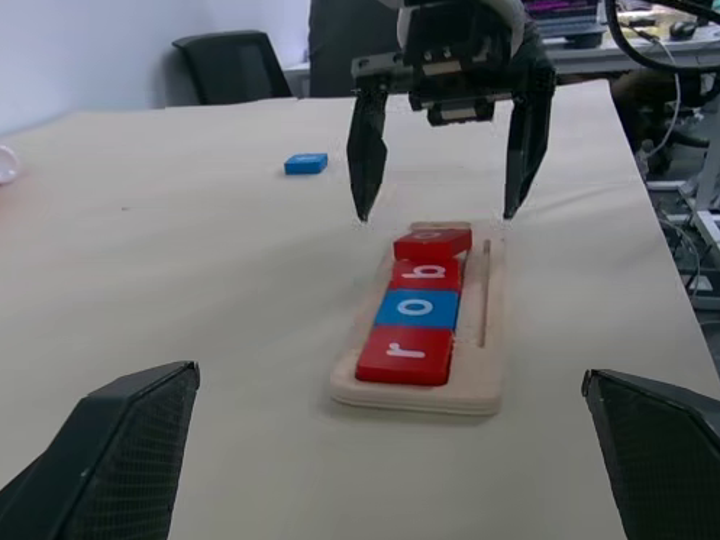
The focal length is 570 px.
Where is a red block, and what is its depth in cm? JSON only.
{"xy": [400, 353], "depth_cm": 20.5}
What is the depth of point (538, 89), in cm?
26.4
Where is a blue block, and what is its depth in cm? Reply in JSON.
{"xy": [406, 309], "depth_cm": 23.3}
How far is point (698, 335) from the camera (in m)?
0.219
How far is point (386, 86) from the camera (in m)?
0.276
